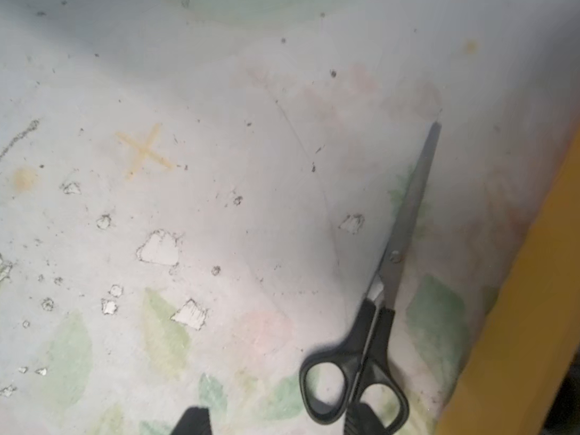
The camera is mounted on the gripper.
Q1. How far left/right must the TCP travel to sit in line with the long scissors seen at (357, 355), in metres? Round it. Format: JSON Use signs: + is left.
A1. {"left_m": -0.04}

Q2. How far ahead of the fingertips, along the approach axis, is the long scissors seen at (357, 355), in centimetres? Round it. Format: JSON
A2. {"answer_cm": 7}

